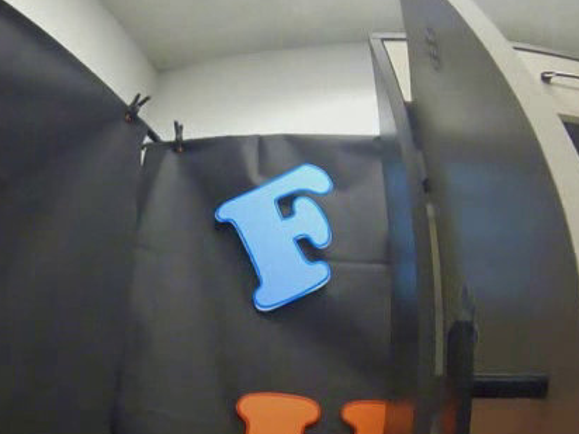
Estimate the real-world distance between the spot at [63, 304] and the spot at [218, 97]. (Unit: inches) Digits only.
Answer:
54.0
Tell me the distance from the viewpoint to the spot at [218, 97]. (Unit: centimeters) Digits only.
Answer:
180.4
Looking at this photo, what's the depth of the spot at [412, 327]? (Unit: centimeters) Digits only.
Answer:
36.3
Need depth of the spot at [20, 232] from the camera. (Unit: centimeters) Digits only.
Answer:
59.4
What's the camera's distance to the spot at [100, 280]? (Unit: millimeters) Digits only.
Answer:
735
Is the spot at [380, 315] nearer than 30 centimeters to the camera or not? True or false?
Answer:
False
